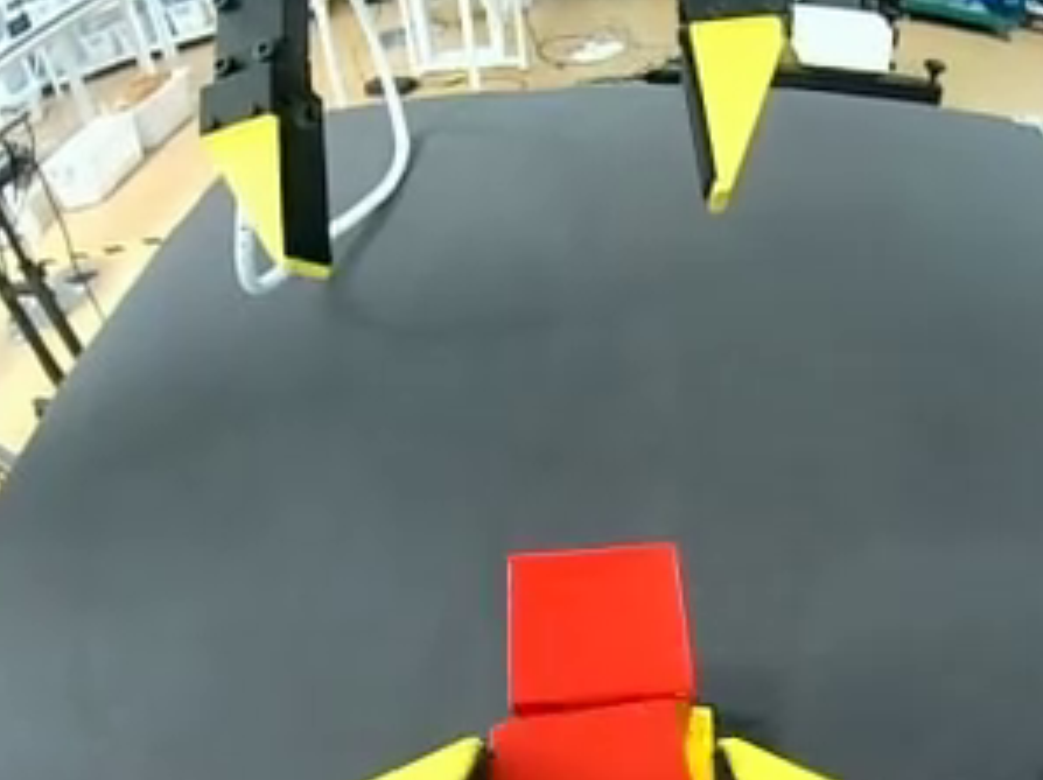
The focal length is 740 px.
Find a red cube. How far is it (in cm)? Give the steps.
Pixel: (593, 613)
Edge pixels: (510, 635), (685, 620)
Span in the image = sqrt((685 - 510)^2 + (635 - 620)^2) = 176 px
Physical span ≈ 3.0 cm
Distance from the camera = focal length * physical span / span in the image = 740 * 3.0 / 176 = 12.6 cm
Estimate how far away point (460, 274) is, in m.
0.38
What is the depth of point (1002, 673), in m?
0.23
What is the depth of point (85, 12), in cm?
193.1
